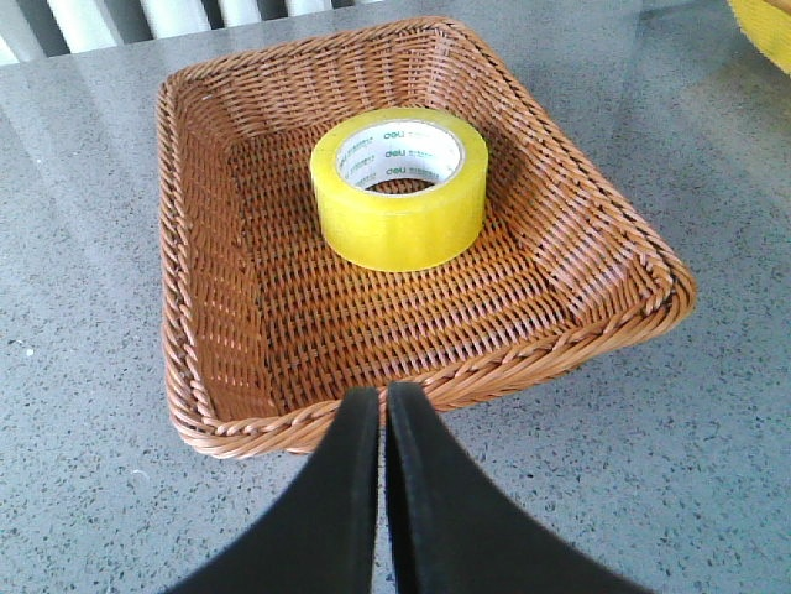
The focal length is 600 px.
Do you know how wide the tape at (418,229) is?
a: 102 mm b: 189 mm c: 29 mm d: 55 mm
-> a: 102 mm
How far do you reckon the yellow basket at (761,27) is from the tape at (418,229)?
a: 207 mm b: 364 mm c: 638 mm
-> b: 364 mm
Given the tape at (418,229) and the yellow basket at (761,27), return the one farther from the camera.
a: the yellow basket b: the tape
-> a: the yellow basket
